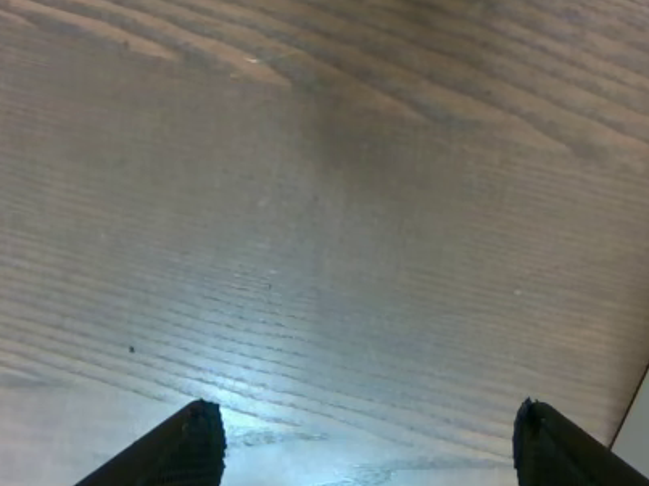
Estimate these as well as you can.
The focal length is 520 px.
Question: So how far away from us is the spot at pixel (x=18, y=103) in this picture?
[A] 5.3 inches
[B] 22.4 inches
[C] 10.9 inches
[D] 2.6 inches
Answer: C

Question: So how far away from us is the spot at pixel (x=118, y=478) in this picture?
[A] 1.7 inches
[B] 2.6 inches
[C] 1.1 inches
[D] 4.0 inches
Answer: B

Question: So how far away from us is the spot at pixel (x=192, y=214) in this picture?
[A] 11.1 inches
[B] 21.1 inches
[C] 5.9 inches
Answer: A

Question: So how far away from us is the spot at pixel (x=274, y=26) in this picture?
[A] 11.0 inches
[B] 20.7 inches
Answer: A

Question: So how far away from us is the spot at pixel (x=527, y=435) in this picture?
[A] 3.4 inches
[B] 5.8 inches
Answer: A

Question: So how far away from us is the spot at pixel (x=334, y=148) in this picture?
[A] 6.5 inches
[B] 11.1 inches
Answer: B

